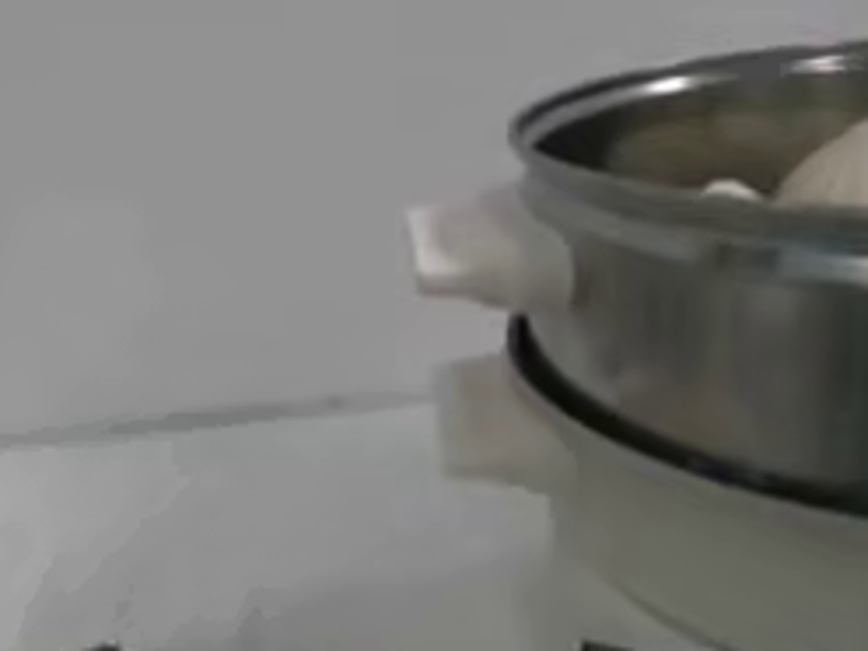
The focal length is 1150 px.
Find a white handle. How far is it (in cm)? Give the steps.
Pixel: (488, 257)
Edge pixels: (411, 250), (568, 250)
Span in the image = 568 − 411 = 157 px
Actual span ≈ 4.9 cm
Depth = focal length × actual span ÷ span in the image = 1150 × 4.9 ÷ 157 = 35.9 cm
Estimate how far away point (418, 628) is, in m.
0.505
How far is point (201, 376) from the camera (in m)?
0.727
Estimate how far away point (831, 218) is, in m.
0.249
